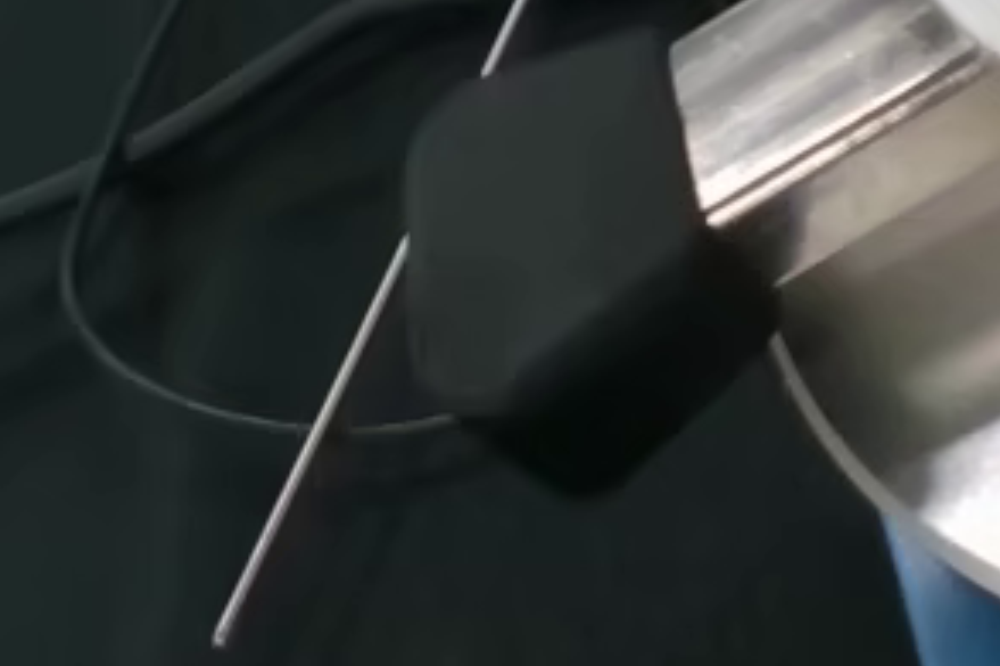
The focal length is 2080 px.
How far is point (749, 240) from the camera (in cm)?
18.9
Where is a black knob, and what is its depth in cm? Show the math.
Pixel: (575, 285)
Edges: (407, 341), (703, 218)
Apparent span = sqrt((703 - 407)**2 + (341 - 218)**2) = 321 px
Actual span ~ 3.1 cm
Distance from the camera = focal length * actual span / apparent span = 2080 * 3.1 / 321 = 20.1 cm
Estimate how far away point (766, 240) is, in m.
0.190
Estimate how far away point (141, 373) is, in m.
0.408
